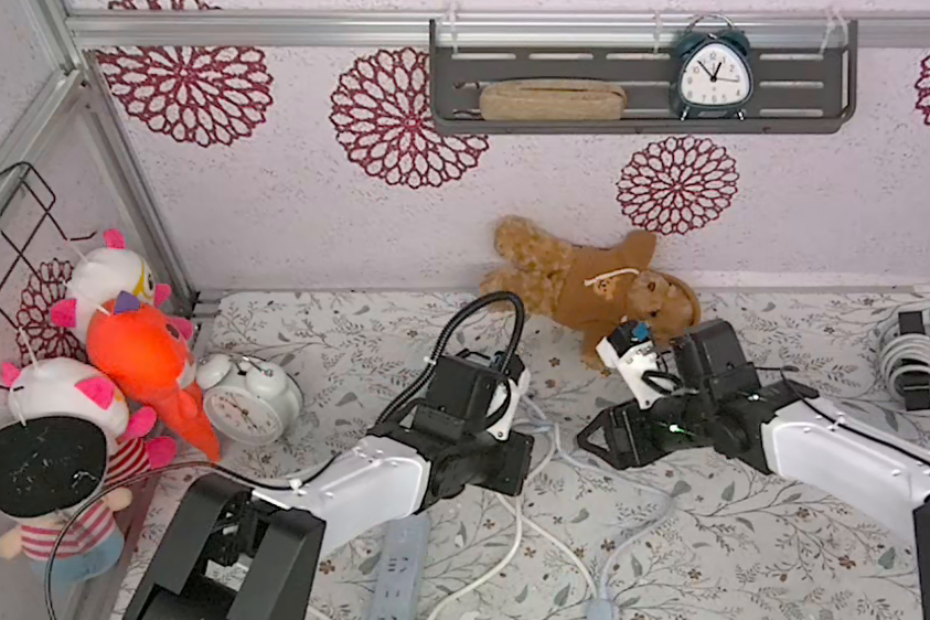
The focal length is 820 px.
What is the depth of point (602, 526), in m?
0.997
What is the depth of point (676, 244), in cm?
123.3
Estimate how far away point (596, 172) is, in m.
1.133
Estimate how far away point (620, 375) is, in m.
0.864
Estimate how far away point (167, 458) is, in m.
0.986
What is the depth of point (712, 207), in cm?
118.6
